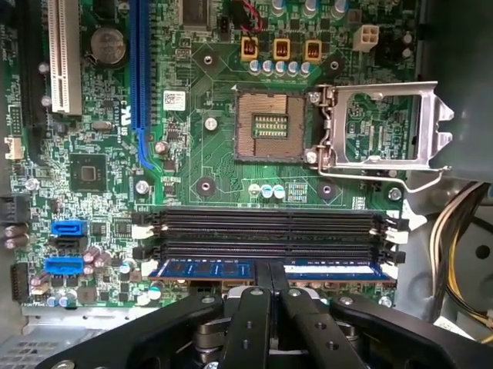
The estimated width of the CPU socket at (270, 124) is 1.6 inches.
Taking depth into account, the ram at (205, 270) and the green motherboard at (200, 168) are 2.4 inches apart.
